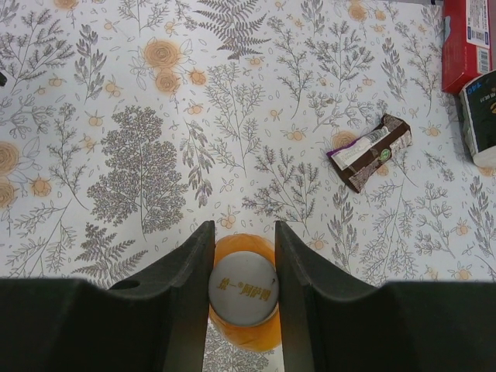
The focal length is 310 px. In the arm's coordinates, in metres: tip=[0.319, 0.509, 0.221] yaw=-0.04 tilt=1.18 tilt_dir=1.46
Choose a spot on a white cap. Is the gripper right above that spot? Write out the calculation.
White cap: pixel (242, 289)
Going straight down, the gripper lands at: (217, 258)
Gap right in the image ≈ -0.005 m (measured parallel to the ground, though from here the point appears right of the landing spot)
Gap up in the image ≈ -0.027 m
Image right, in the arm's axes = (cos(yaw), sin(yaw)) = (cos(-0.04), sin(-0.04)) = (0.999, -0.040)
Image up, in the arm's axes = (-sin(yaw), cos(yaw)) = (0.040, 0.999)
Move = gap right · image right + gap up · image up = -0.005 · (0.999, -0.040) + (-0.027) · (0.040, 0.999) = (-0.006, -0.027) m
Target = tip + move = (0.319, 0.509) + (-0.006, -0.027) = (0.313, 0.482) m
Distance to move = √((-0.006)² + (-0.027)²) = 0.028 m
Lined up (within 0.02 m)? 0.028 ≥ 0.02, so no
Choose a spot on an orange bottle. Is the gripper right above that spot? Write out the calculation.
Orange bottle: pixel (249, 339)
Going straight down, the gripper lands at: (217, 258)
Gap right in the image ≈ 0.002 m
Gap up in the image ≈ -0.049 m
Image right, in the arm's axes = (cos(yaw), sin(yaw)) = (cos(-0.04), sin(-0.04)) = (0.999, -0.040)
Image up, in the arm's axes = (-sin(yaw), cos(yaw)) = (0.040, 0.999)
Move = gap right · image right + gap up · image up = 0.002 · (0.999, -0.040) + (-0.049) · (0.040, 0.999) = (0.000, -0.049) m
Target = tip + move = (0.319, 0.509) + (0.000, -0.049) = (0.319, 0.460) m
Distance to move = √(0.000² + (-0.049)²) = 0.049 m
Lined up (within 0.02 m)? 0.049 ≥ 0.02, so no
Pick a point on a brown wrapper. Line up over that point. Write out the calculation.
Brown wrapper: pixel (368, 152)
Going straight down, the gripper lands at: (217, 258)
Gap right in the image ≈ 0.179 m
Gap up in the image ≈ 0.128 m
Image right, in the arm's axes = (cos(yaw), sin(yaw)) = (cos(-0.04), sin(-0.04)) = (0.999, -0.040)
Image up, in the arm's axes = (-sin(yaw), cos(yaw)) = (0.040, 0.999)
Move = gap right · image right + gap up · image up = 0.179 · (0.999, -0.040) + 0.128 · (0.040, 0.999) = (0.184, 0.121) m
Target = tip + move = (0.319, 0.509) + (0.184, 0.121) = (0.503, 0.630) m
Distance to move = √(0.184² + 0.121²) = 0.220 m
Already lined up (within 0.02 m)? 0.220 ≥ 0.02, so no
